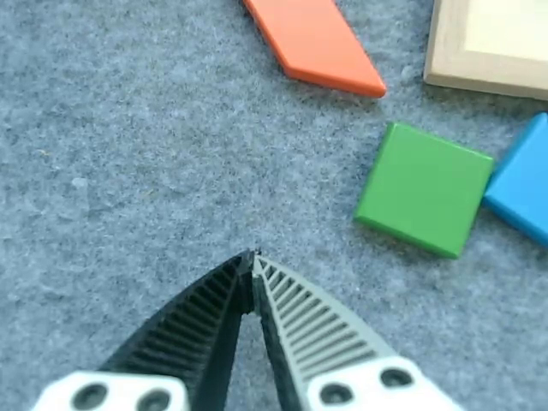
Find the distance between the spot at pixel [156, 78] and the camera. 14.4 cm
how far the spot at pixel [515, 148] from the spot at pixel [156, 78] 12.6 cm
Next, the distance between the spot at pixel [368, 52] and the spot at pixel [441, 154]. 4.5 cm
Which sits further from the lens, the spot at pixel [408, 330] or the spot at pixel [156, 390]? the spot at pixel [408, 330]
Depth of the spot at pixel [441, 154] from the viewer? 12.5 cm
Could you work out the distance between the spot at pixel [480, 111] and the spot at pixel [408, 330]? 7.9 cm
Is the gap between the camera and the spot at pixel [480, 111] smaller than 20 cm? yep
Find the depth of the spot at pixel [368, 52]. 13.9 cm
